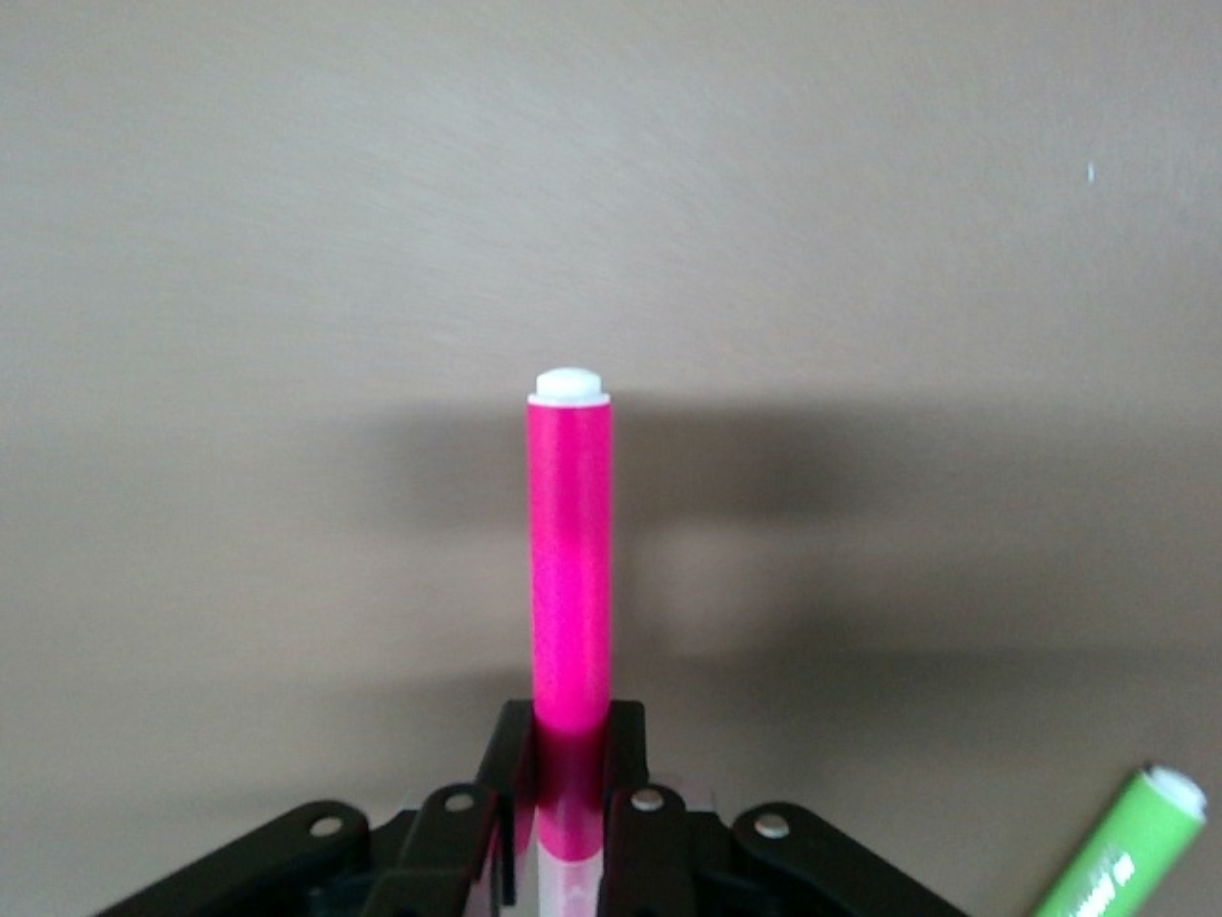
The magenta-pink marker — how wide is it in reality, in inches?
Answer:
0.6
depth from camera for the magenta-pink marker
Give it in inches.
Answer:
4.9
